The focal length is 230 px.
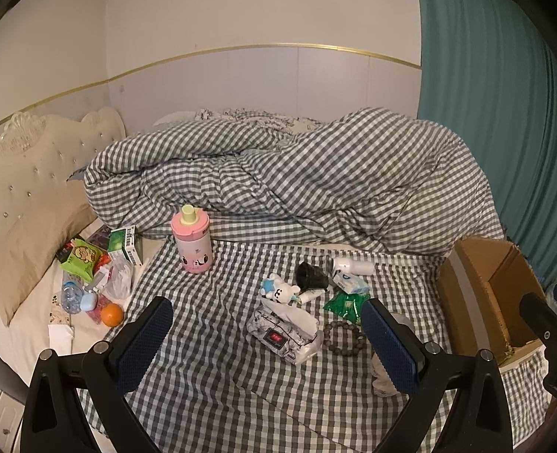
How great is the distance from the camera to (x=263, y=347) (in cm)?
35.5

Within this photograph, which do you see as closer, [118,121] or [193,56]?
[193,56]

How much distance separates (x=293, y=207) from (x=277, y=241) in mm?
105

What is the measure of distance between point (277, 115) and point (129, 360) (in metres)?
0.928

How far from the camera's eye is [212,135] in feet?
1.809

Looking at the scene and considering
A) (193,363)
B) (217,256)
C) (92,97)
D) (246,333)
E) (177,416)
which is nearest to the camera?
(177,416)

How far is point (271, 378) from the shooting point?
1.029 ft

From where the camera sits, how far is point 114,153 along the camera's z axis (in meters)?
0.455

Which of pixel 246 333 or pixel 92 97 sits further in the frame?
pixel 92 97

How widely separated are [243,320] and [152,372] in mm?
201

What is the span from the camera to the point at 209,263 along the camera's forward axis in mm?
520

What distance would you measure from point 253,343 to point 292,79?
1.245 meters

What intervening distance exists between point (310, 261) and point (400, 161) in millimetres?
320

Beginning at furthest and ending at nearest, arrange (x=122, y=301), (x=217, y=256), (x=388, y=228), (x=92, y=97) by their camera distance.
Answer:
(x=92, y=97) → (x=217, y=256) → (x=388, y=228) → (x=122, y=301)

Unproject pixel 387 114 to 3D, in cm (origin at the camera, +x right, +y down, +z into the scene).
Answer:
(27.4, -27.8, 47.4)

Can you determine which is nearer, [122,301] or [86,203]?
[122,301]

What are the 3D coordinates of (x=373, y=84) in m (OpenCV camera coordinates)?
(0.541, -0.794, 1.018)

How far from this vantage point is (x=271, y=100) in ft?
3.789

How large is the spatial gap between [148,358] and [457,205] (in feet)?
2.115

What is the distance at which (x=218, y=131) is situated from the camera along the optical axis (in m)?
0.563

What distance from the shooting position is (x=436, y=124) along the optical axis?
56.5 cm

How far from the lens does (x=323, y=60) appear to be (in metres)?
0.982

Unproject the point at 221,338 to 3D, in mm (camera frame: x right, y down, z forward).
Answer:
(-102, 203, 371)
